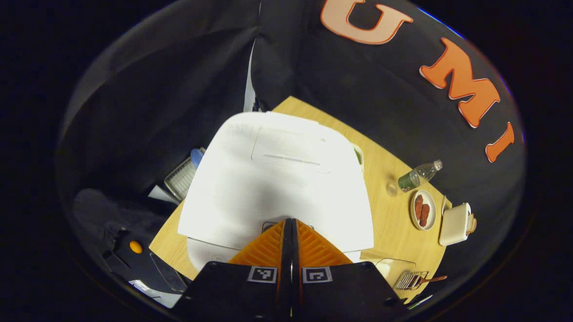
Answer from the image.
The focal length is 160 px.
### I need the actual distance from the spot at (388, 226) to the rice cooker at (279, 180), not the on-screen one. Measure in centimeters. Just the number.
41.3

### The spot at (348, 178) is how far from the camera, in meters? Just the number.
0.217

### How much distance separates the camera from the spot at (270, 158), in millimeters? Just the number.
217

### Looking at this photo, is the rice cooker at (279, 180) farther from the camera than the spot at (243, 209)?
Yes.

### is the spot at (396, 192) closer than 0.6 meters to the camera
Yes.

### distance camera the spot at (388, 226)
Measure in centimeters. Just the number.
36.3

